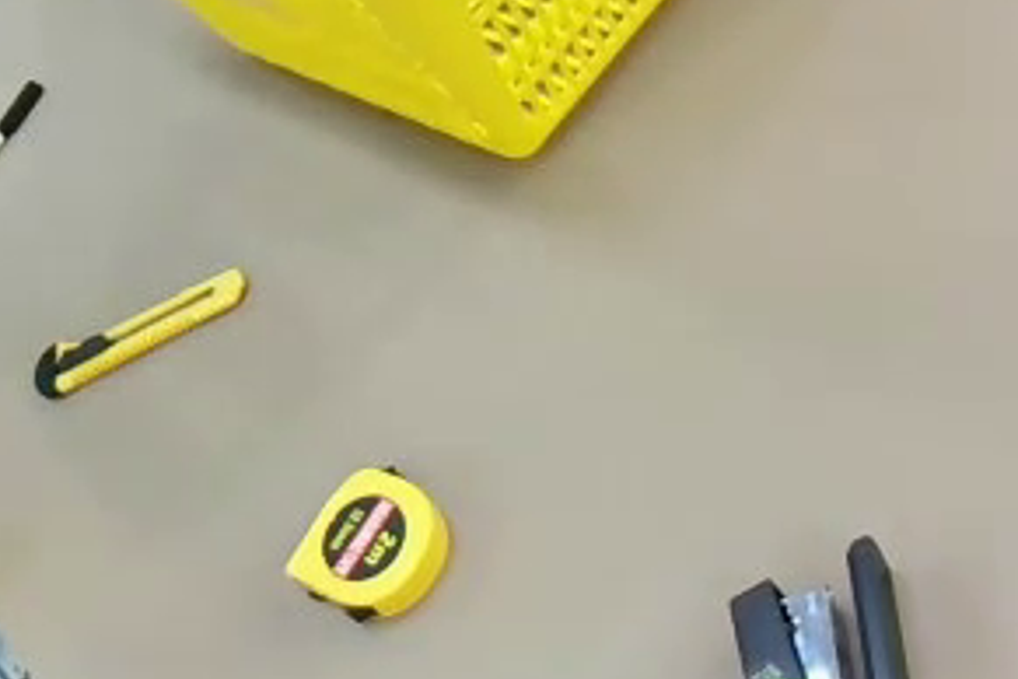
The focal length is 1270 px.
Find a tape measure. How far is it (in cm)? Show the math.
Pixel: (369, 544)
Edge pixels: (336, 608), (420, 488)
Span in pixels = √((420 - 336)² + (608 - 488)²) = 146 px
Physical span ≈ 6.0 cm
Distance from the camera = focal length · physical span / span in pixels = 1270 · 6.0 / 146 = 52.2 cm
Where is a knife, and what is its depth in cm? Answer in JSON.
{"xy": [134, 330], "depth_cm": 69.7}
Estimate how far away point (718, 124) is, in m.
0.577
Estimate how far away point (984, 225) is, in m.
0.476
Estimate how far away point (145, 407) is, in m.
0.671
